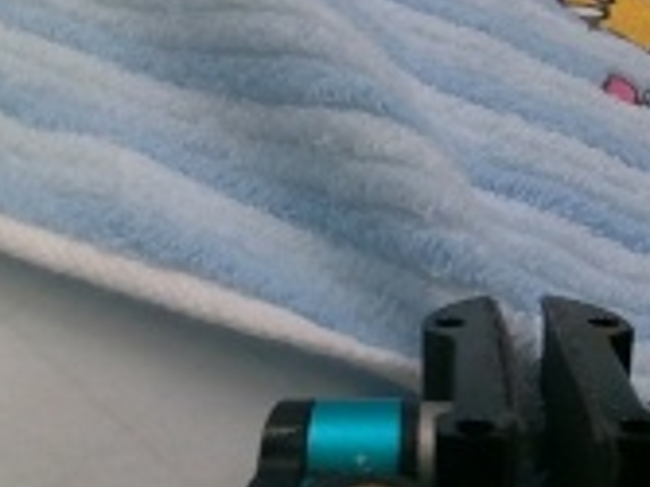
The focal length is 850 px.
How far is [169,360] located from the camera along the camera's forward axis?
0.12 metres

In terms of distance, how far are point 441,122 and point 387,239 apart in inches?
1.81

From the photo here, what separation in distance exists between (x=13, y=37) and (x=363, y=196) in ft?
0.22

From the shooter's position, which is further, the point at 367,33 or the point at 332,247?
the point at 367,33

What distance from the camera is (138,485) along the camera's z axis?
0.11 meters

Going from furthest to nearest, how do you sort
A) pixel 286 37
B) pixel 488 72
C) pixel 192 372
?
pixel 488 72 → pixel 286 37 → pixel 192 372

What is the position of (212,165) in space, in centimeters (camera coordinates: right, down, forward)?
(-1.7, -1.2, 13.5)

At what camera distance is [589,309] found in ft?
0.32

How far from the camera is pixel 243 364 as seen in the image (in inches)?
4.42

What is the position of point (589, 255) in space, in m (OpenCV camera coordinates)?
(0.041, 0.002, 0.128)

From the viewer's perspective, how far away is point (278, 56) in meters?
0.14

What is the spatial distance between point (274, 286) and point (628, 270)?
0.184ft

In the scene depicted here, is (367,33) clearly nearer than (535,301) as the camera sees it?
No

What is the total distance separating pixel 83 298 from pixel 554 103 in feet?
0.30

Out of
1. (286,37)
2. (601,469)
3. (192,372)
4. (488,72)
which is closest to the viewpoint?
(601,469)

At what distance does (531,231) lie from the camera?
0.13 meters

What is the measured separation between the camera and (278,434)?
3.30 inches

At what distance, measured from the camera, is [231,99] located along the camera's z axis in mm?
140

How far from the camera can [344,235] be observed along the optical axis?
0.376ft

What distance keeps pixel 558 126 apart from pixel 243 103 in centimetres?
5.8

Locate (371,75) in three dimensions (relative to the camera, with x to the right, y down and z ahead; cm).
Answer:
(0.8, -2.6, 13.5)

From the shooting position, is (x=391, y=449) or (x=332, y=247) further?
(x=332, y=247)

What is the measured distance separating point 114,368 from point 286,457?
0.142 feet
